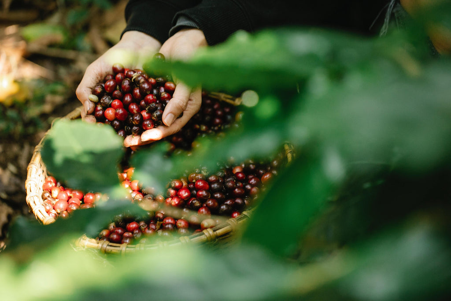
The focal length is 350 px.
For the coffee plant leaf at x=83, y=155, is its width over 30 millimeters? Yes
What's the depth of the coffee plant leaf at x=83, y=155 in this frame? 324 millimeters
